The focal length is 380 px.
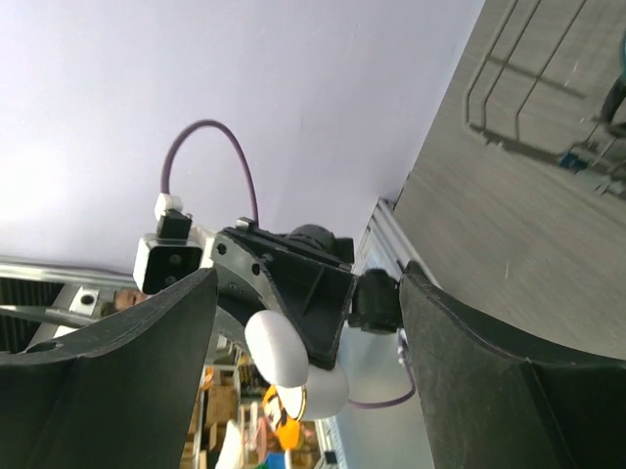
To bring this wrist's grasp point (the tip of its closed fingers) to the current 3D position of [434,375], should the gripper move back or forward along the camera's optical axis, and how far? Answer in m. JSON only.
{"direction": "back", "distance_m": 0.045}

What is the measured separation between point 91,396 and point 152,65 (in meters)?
0.678

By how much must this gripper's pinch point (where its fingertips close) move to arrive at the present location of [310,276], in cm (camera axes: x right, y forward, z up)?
(0.0, 10.3, -1.0)

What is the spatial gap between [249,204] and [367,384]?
1.431 feet

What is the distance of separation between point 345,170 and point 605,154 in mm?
489

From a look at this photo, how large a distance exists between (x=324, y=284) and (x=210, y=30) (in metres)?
0.543

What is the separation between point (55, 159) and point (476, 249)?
28.27 inches

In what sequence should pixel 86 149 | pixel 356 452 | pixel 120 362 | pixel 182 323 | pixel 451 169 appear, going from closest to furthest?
pixel 120 362, pixel 182 323, pixel 451 169, pixel 86 149, pixel 356 452

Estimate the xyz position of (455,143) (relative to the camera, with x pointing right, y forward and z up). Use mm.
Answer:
(227, 616, 147)

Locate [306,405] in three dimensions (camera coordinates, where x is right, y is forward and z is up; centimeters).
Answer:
(-0.4, 17.0, -7.7)

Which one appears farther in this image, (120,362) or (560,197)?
(560,197)

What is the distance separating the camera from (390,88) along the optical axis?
0.714 meters

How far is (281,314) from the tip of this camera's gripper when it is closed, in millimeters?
69

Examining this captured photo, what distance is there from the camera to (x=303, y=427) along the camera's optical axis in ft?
9.048

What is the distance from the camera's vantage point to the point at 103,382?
0.222ft

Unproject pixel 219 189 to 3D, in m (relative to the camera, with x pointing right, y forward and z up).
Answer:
(-0.189, 0.764, 0.090)

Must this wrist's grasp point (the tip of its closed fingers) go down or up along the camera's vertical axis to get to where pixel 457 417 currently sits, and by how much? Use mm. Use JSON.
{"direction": "down", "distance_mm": 25}

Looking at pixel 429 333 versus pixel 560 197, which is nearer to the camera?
pixel 429 333

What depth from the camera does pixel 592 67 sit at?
40.5 cm

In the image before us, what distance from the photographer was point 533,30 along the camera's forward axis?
491mm

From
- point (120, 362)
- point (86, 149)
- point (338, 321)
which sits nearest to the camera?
point (120, 362)

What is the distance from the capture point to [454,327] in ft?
0.297

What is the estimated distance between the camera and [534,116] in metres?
0.469

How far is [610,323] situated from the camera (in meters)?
0.346

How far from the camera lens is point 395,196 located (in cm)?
84.3

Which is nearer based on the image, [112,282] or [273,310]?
[273,310]
